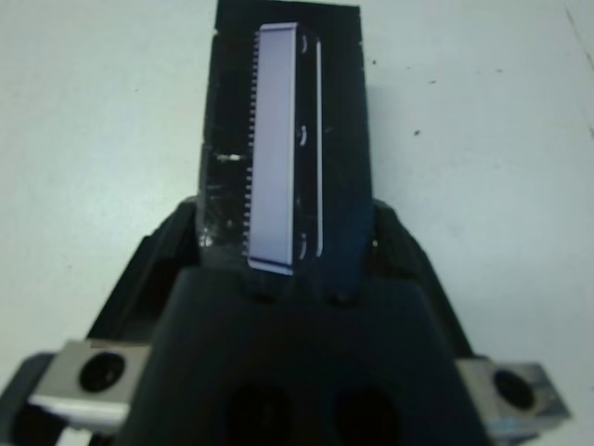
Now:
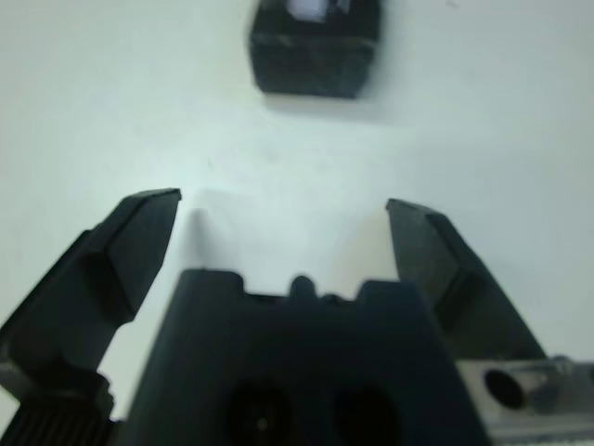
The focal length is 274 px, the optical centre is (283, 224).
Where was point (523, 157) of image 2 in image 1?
[507, 299]
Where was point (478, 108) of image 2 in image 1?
[456, 249]
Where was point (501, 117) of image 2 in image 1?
[481, 256]
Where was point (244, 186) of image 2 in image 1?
hidden
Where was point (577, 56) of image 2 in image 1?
[554, 152]
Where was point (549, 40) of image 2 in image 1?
[522, 139]
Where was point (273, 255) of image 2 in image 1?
out of view
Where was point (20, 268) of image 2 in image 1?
out of view
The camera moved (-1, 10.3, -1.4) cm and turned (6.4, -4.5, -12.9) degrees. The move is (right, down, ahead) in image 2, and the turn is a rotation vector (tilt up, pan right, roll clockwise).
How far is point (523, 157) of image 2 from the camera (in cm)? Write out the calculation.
In image 1: (507, 299)
Lens distortion: small
With the camera's turn undone = (507, 299) rotated by (-6.4, 4.5, 12.9) degrees = (529, 397)
Shift in y = 397 - 157 = 240 px
Pixels from centre = 397 - 224 = 173 px
Depth = (focal length × move down - pixels from centre × move ahead) / shift = (274 × 10.3 - 173 × (-1.4)) / 240 = (2822.2 - (-242.2)) / 240 = 3064.4 / 240 = 12.8 cm
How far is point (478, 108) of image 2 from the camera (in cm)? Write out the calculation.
In image 1: (456, 249)
Lens distortion: small
With the camera's turn undone = (456, 249) rotated by (-6.4, 4.5, 12.9) degrees = (478, 326)
Shift in y = 326 - 108 = 218 px
Pixels from centre = 326 - 224 = 102 px
Depth = (focal length × move down - pixels from centre × move ahead) / shift = (274 × 10.3 - 102 × (-1.4)) / 218 = (2822.2 - (-142.8)) / 218 = 2965 / 218 = 13.6 cm
